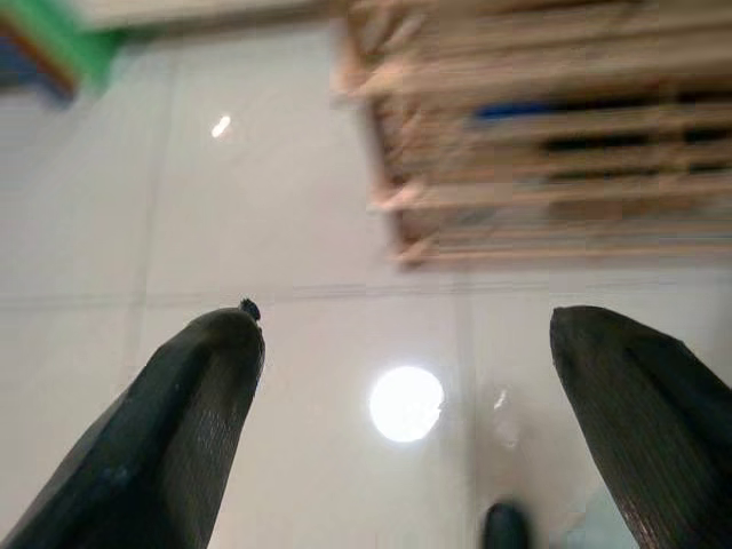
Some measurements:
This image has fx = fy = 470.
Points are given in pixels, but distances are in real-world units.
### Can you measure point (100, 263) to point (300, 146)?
Roughly 44.2 centimetres

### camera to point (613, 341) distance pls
Roughly 7.7 centimetres

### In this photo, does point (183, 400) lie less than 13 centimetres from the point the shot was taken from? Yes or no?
Yes

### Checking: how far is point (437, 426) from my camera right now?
Roughly 71.6 centimetres

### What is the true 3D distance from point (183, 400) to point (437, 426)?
Roughly 69.7 centimetres

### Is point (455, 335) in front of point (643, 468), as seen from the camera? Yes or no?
No

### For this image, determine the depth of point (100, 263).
Roughly 89.0 centimetres

